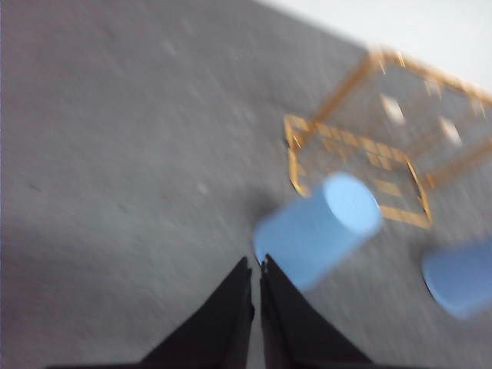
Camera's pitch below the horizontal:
48°
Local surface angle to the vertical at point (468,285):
6°
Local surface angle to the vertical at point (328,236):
11°
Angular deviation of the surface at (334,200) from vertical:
87°
